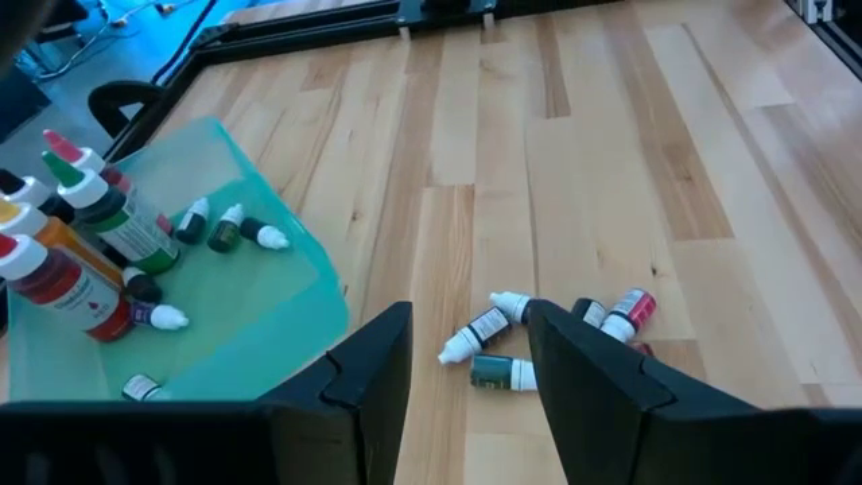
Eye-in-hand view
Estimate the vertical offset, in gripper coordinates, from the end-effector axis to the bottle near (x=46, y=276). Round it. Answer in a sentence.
Shift 6 centimetres down.

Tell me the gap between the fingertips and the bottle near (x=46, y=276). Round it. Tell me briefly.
Around 31 centimetres, I'd say.

